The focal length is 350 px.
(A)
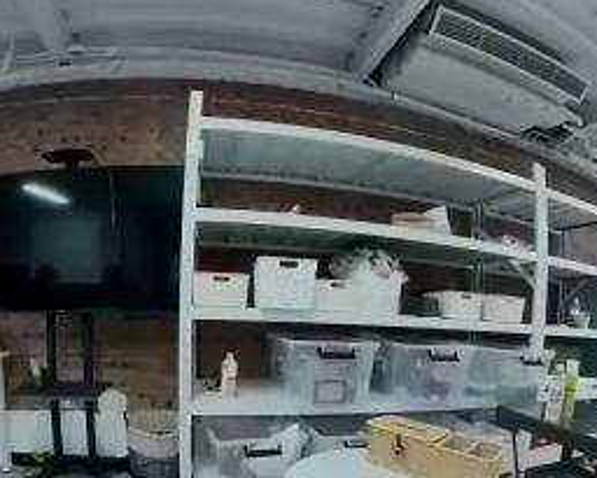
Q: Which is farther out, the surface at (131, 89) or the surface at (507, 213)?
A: The surface at (507, 213)
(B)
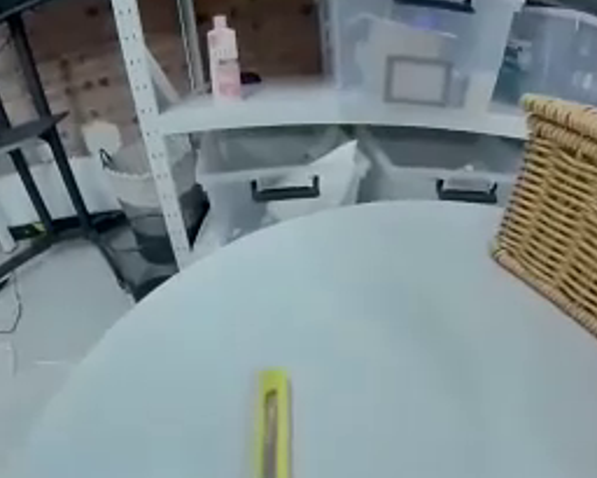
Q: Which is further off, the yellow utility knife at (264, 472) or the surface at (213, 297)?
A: The surface at (213, 297)
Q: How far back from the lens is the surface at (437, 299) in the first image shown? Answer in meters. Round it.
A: 1.8 meters
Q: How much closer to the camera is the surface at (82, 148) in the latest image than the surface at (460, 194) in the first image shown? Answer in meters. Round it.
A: 0.8 meters
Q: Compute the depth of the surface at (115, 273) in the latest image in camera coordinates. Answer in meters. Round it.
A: 1.2 meters
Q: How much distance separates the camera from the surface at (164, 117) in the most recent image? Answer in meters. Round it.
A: 0.9 meters
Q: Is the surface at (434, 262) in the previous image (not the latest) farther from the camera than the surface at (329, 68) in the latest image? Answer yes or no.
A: Yes
